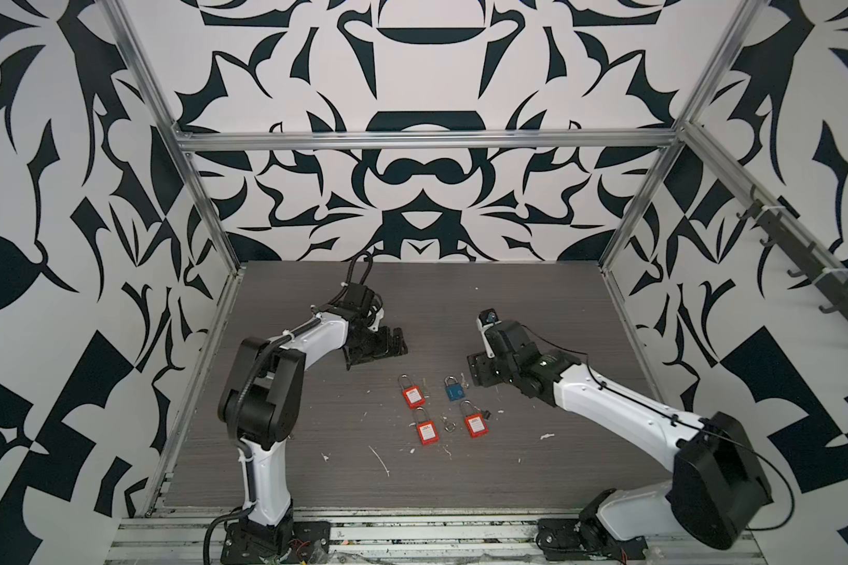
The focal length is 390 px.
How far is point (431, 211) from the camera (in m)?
1.158
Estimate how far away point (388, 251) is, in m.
1.273
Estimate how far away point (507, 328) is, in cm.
66.5
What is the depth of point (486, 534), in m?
0.767
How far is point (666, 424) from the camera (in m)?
0.473
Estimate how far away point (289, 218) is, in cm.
115.7
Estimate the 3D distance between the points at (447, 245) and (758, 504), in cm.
93.8
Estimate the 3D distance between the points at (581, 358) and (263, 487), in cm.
52.5
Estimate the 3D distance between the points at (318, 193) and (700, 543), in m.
1.052
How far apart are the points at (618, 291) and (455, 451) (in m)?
0.763
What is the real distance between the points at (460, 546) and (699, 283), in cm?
77.6
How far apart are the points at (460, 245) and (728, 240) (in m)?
0.659
